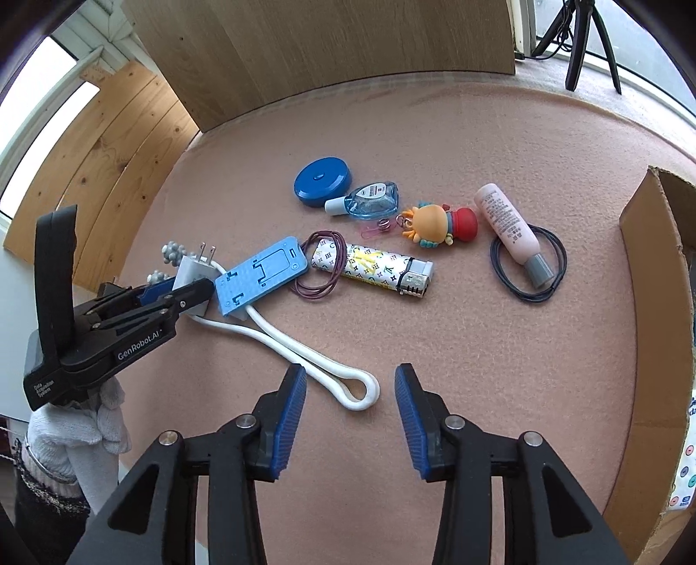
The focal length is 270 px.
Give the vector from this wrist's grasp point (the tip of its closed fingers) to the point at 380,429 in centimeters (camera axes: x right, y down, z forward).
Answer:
(1.7, 3.7, 1.4)

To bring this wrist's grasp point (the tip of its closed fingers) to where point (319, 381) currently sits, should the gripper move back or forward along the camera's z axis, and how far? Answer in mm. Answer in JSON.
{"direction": "forward", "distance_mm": 31}

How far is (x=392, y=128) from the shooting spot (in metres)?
0.216

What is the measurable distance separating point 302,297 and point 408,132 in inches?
6.99

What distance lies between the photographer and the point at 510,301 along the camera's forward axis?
140 mm

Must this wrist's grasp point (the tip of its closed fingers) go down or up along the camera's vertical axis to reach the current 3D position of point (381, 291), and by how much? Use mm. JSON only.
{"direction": "up", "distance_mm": 43}

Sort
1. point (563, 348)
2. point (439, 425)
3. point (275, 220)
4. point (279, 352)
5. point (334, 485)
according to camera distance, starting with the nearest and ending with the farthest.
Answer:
point (439, 425) < point (563, 348) < point (334, 485) < point (279, 352) < point (275, 220)

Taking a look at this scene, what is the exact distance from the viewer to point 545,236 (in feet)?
0.454

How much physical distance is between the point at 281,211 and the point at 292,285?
0.079m

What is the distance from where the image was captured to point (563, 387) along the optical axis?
112mm

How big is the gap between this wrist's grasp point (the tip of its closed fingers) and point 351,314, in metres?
0.051

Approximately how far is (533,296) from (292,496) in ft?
0.657

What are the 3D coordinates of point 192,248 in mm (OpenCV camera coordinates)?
(-178, -61, 263)

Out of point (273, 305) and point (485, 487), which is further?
point (273, 305)

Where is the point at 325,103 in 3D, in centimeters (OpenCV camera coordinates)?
(-3.0, -25.5, 27.4)

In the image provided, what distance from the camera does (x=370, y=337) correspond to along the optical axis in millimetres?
163

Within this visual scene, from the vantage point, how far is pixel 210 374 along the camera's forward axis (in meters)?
0.199

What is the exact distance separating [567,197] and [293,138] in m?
0.283

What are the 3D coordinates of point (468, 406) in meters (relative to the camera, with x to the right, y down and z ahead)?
(0.066, 0.058, 0.131)

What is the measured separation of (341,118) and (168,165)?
1.219ft

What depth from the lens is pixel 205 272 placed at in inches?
8.13

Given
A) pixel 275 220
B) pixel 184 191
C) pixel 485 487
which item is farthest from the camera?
pixel 184 191

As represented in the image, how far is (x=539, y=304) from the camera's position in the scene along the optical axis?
5.20 inches

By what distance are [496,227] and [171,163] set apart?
548 millimetres

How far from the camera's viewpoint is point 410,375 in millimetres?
104

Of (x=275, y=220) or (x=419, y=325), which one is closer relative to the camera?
(x=419, y=325)

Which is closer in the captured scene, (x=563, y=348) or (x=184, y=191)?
(x=563, y=348)
